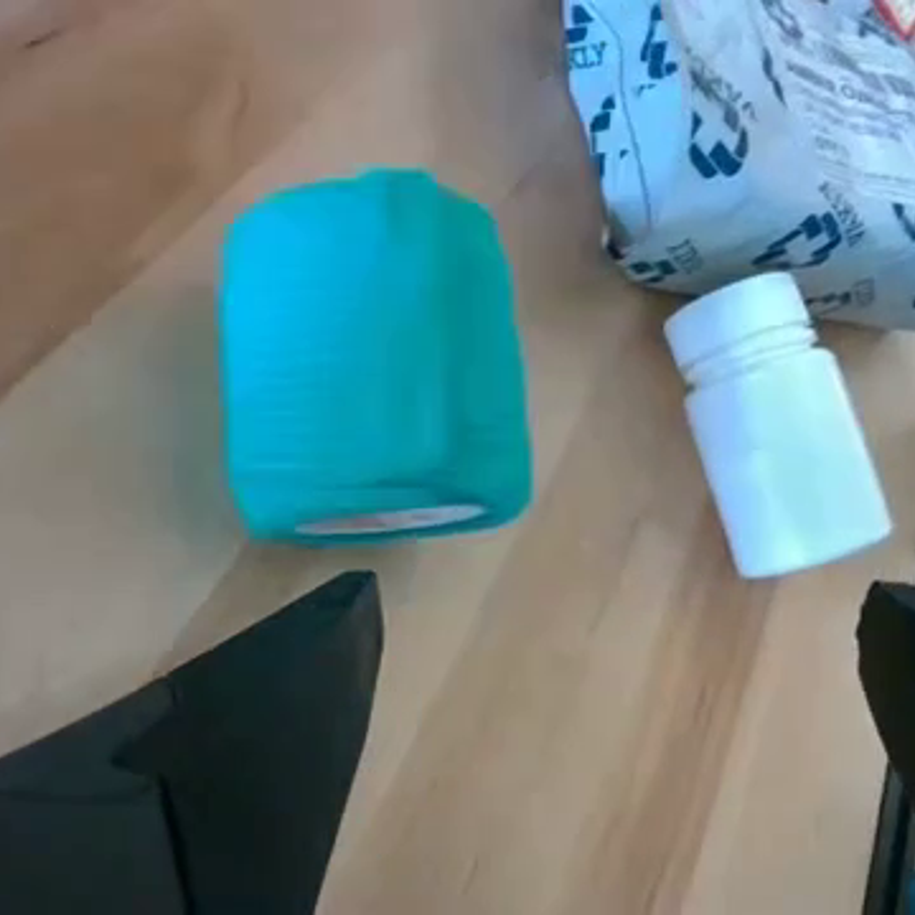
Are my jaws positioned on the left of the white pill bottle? yep
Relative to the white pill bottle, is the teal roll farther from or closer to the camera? closer
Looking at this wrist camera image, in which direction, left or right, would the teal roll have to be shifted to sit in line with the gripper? right
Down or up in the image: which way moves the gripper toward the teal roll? up
